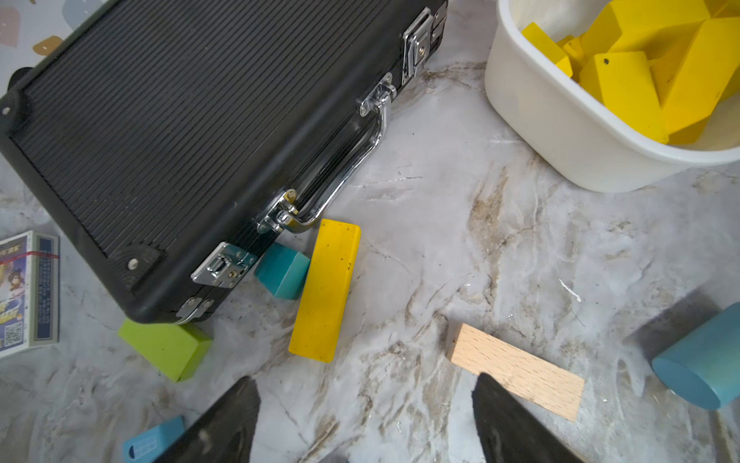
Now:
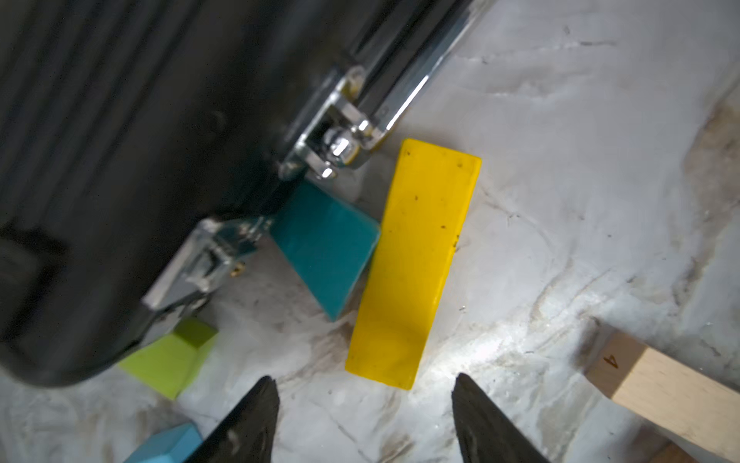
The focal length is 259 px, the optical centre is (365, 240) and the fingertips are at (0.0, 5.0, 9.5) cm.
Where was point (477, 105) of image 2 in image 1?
[362, 205]
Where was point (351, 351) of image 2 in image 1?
[293, 337]
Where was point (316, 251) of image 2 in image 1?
[274, 271]
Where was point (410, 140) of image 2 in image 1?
[324, 219]
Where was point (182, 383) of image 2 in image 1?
[184, 369]
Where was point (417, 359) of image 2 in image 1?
[334, 340]
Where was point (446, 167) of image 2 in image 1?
[341, 230]
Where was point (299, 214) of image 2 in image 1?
[269, 257]
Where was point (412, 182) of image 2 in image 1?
[325, 238]
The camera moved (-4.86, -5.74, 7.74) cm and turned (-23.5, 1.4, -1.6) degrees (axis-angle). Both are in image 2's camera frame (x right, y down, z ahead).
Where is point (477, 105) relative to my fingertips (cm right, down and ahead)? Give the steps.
Match in image 1: (362, 205)
Lens distortion: small
With the camera's turn undone = (362, 205) rotated by (23.5, -1.4, 1.6) degrees = (357, 83)
Shift in x = 357 - 477 = -120 px
Pixels from centre = 357 - 365 = -8 px
Depth = (focal length * move right - pixels from centre * move ahead) / shift = (259 * (-4.86) - (-8) * 7.74) / (-120) = (-1258.74 - (-61.92)) / (-120) = -1196.82 / (-120) = 10.0 cm
Right of the camera ≈ 4.3 cm
Down from the camera ≈ -4.9 cm
Offset = (right, down, depth) - fingertips = (4.3, -4.9, 10.0) - (0.0, 5.0, 9.5) = (4.3, -9.9, 0.5) cm
Between the fingers? no
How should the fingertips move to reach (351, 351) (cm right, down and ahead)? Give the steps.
Match in image 1: (293, 337)
Lens distortion: small
With the camera's turn undone = (293, 337) rotated by (23.5, -1.4, 1.6) degrees = (290, 225)
Shift in y = 225 - 351 = -126 px
Pixels from centre = 225 - 240 = -15 px
Depth = (focal length * move down - pixels from centre * move ahead) / shift = (259 * (-5.74) - (-15) * 7.74) / (-126) = (-1486.66 - (-116.1)) / (-126) = -1370.56 / (-126) = 10.9 cm
Right of the camera ≈ -0.6 cm
Down from the camera ≈ 4.4 cm
Offset = (right, down, depth) - fingertips = (-0.6, 4.4, 10.9) - (0.0, 5.0, 9.5) = (-0.6, -0.6, 1.4) cm
Between the fingers? no
